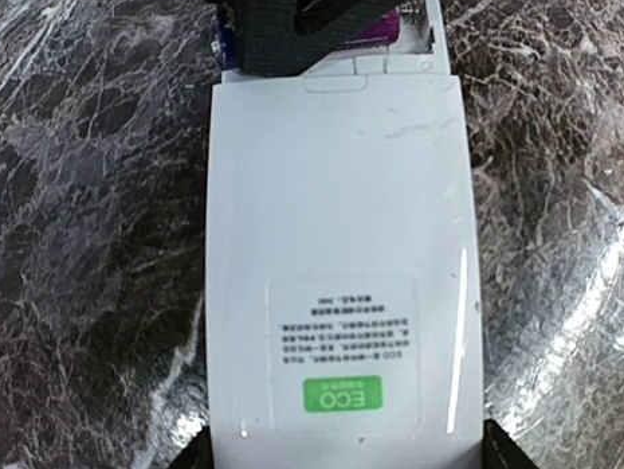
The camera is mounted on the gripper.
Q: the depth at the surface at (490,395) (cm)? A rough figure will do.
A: I'd say 10 cm.
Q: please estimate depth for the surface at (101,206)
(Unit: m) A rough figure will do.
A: 0.11 m or so.
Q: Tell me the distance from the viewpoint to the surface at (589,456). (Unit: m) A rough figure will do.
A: Depth: 0.09 m.
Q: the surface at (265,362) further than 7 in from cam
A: no
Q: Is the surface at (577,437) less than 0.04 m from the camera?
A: no
